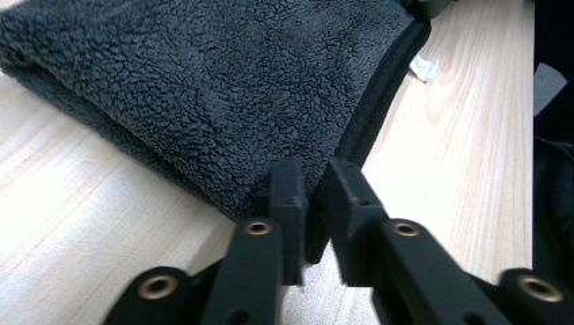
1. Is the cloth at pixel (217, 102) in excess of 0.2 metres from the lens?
Nope
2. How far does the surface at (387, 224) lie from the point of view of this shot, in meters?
0.071 metres
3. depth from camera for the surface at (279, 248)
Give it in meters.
0.063 metres
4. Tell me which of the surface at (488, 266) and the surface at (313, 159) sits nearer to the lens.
The surface at (313, 159)
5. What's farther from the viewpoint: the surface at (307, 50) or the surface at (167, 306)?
The surface at (307, 50)
